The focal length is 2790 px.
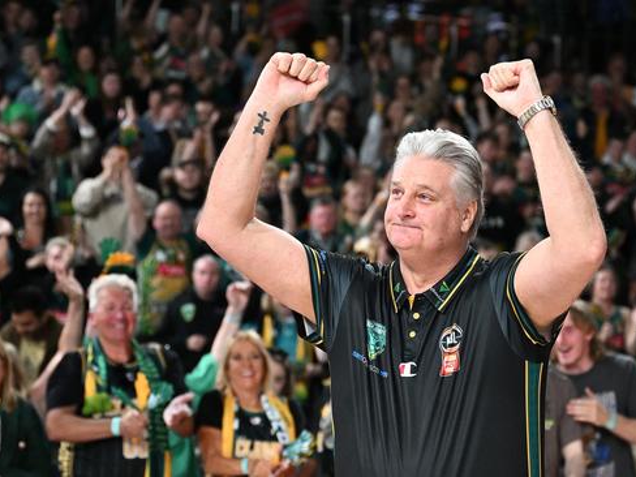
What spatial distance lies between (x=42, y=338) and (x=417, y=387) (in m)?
9.52

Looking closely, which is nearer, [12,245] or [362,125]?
[12,245]

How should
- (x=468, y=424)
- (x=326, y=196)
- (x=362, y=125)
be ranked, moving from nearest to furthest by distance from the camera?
(x=468, y=424)
(x=326, y=196)
(x=362, y=125)

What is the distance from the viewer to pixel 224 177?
6.60m

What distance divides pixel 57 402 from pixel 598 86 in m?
16.8

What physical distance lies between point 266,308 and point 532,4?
16.3 m

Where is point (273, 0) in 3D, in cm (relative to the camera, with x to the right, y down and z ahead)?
(-50, -262, 3076)

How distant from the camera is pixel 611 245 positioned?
882 inches

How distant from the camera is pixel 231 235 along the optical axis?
262 inches

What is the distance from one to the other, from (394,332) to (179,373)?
23.1 feet

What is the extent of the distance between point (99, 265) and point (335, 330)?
11.5 meters

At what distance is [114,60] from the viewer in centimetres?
2564

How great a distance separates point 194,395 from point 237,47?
45.8ft

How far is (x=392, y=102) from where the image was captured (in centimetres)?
2651

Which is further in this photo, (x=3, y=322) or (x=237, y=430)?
(x=3, y=322)

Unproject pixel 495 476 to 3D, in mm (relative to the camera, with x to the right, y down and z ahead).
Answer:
(405, 542, 6353)

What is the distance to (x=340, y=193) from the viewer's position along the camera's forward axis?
23906 mm

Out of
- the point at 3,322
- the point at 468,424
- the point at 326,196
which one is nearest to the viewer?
the point at 468,424

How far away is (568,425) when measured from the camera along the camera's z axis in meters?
13.4

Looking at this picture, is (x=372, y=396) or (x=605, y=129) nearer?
(x=372, y=396)

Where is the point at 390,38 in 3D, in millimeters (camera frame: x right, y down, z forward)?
(793, -2193, 30572)

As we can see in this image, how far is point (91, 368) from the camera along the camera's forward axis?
1316 cm

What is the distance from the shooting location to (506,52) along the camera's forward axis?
32.1 metres
